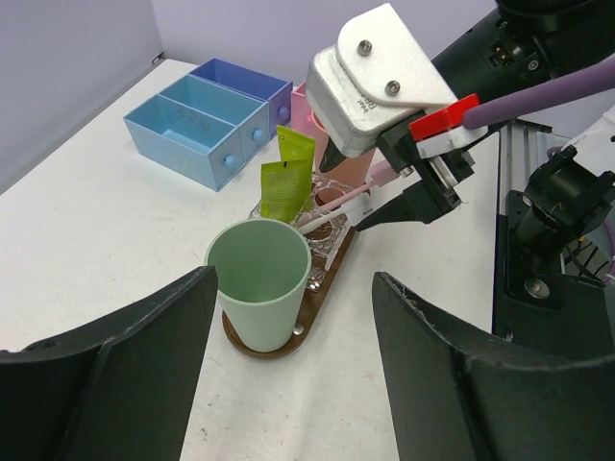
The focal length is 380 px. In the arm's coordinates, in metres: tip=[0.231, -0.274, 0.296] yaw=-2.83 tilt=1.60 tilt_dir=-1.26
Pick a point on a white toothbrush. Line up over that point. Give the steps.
White toothbrush: pixel (326, 219)
Where the gripper would land: (291, 443)
Offset right in the picture ≈ 0.029 m
Offset up in the picture ≈ 0.188 m
Picture right, in the arm's axes = (cos(yaw), sin(yaw)) = (cos(-2.83), sin(-2.83)) = (-0.952, -0.307)
Picture up, in the arm's axes = (-sin(yaw), cos(yaw)) = (0.307, -0.952)
Move = offset right × picture right + offset up × picture up = 0.029 × (-0.952, -0.307) + 0.188 × (0.307, -0.952) = (0.030, -0.188) m
New position = tip + move = (0.231, -0.274) + (0.030, -0.188) = (0.261, -0.462) m
Distance to move = √(0.030² + (-0.188)²) = 0.190 m
Lined up before moving (within 0.02 m)? 0.190 ≥ 0.02, so no
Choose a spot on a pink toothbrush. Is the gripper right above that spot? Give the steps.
Pink toothbrush: pixel (374, 179)
Where the gripper would land: (291, 443)
Offset right in the picture ≈ 0.076 m
Offset up in the picture ≈ 0.213 m
Picture right, in the arm's axes = (cos(yaw), sin(yaw)) = (cos(-2.83), sin(-2.83)) = (-0.952, -0.307)
Picture up, in the arm's axes = (-sin(yaw), cos(yaw)) = (0.307, -0.952)
Move = offset right × picture right + offset up × picture up = 0.076 × (-0.952, -0.307) + 0.213 × (0.307, -0.952) = (-0.007, -0.226) m
New position = tip + move = (0.231, -0.274) + (-0.007, -0.226) = (0.224, -0.500) m
Distance to move = √((-0.007)² + (-0.226)²) = 0.226 m
Lined up (within 0.02 m)? 0.226 ≥ 0.02, so no
